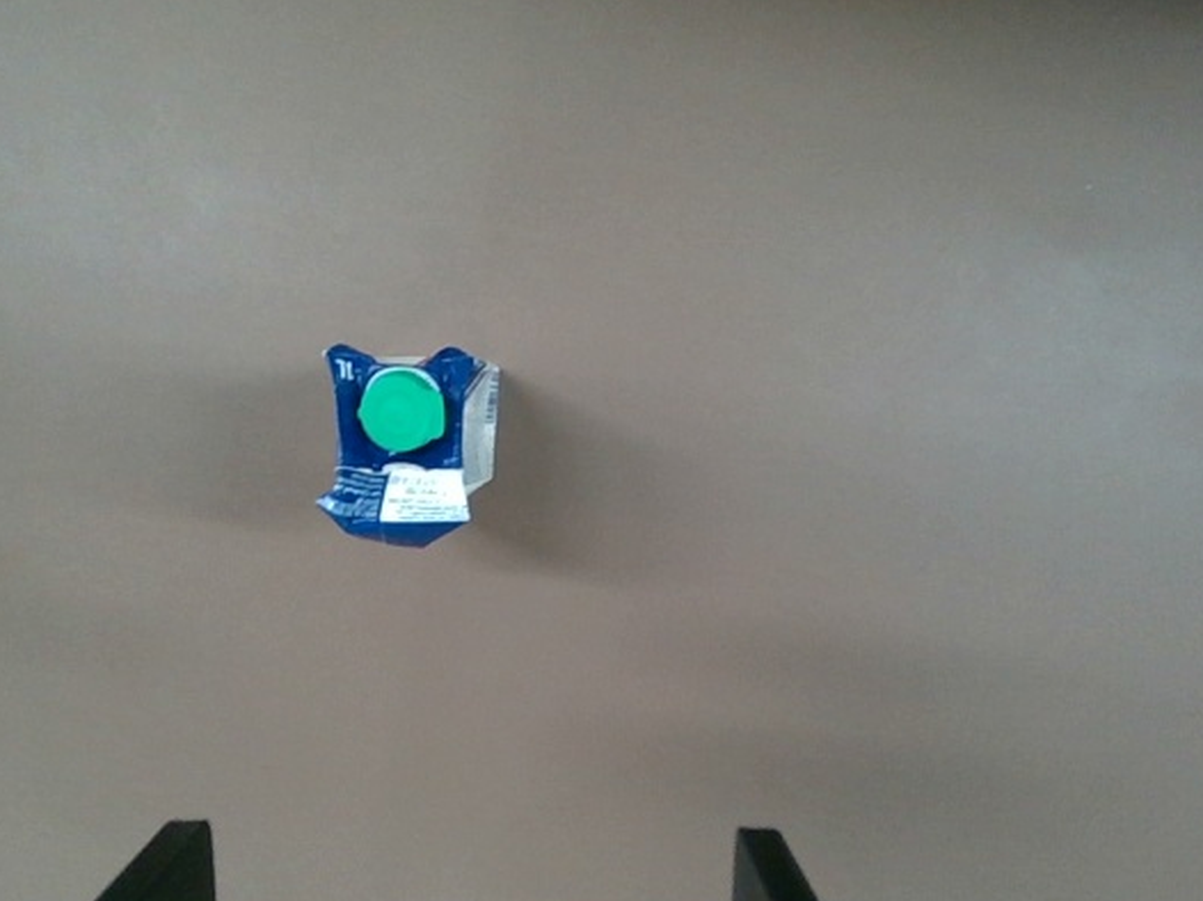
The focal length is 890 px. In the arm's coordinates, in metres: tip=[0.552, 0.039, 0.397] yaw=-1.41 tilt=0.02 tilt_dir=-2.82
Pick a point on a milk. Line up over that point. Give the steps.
Milk: pixel (403, 444)
Going straight down, the gripper lands at: (516, 538)
Gap right in the image ≈ -0.041 m
Gap up in the image ≈ 0.067 m
Image right, in the arm's axes = (cos(yaw), sin(yaw)) = (cos(-1.41), sin(-1.41)) = (0.160, -0.987)
Image up, in the arm's axes = (-sin(yaw), cos(yaw)) = (0.987, 0.160)
Move = gap right × image right + gap up × image up = -0.041 × (0.160, -0.987) + 0.067 × (0.987, 0.160) = (0.060, 0.051) m
New position = tip + move = (0.552, 0.039) + (0.060, 0.051) = (0.612, 0.090) m
Length of the move = √(0.060² + 0.051²) = 0.079 m
Already lined up (within 0.02 m)? 0.079 ≥ 0.02, so no
